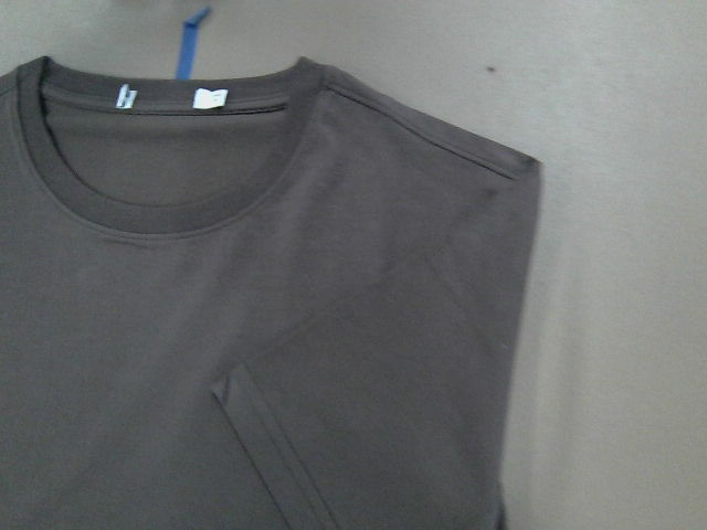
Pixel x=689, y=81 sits 28 cm from the camera.
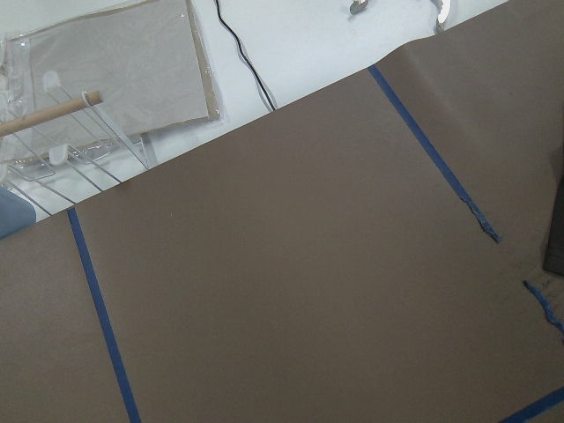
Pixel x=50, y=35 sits 71 cm from the camera.
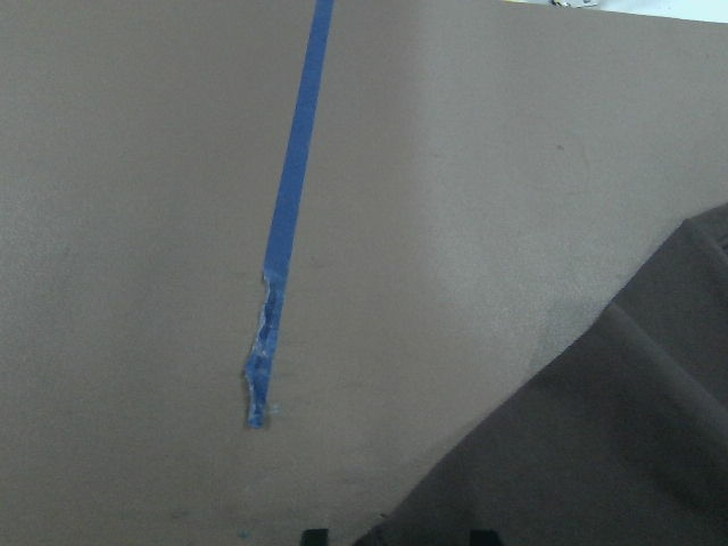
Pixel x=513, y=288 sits 21 cm from the camera.
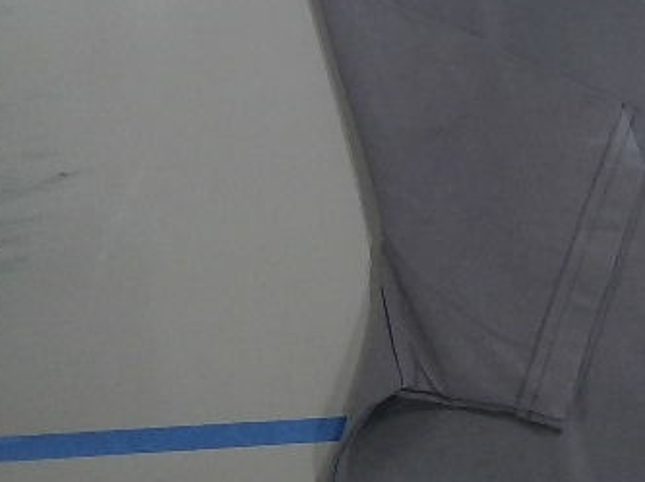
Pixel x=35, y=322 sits 40 cm from the camera.
